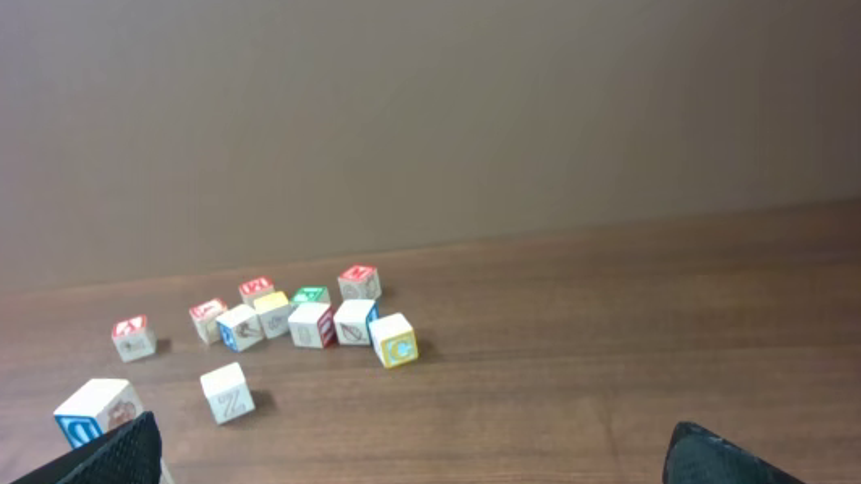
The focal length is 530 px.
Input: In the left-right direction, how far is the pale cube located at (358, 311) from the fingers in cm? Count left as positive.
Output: 5.0
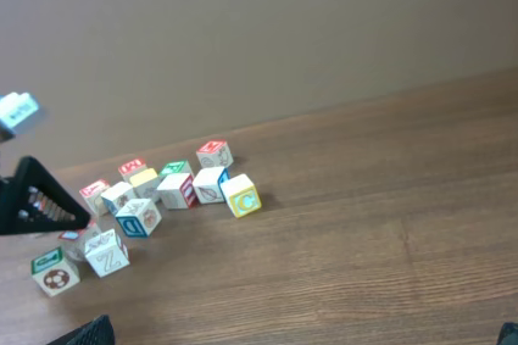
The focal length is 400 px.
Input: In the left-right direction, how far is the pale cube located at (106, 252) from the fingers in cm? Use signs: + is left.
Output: 18.9
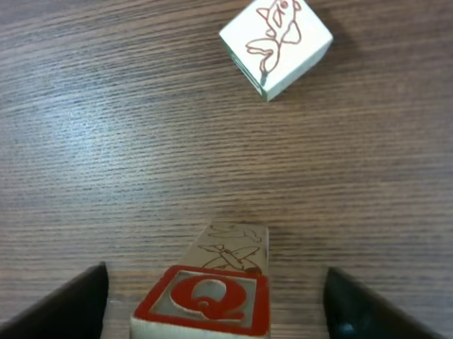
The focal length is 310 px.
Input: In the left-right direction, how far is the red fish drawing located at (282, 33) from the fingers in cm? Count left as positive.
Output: -2.4
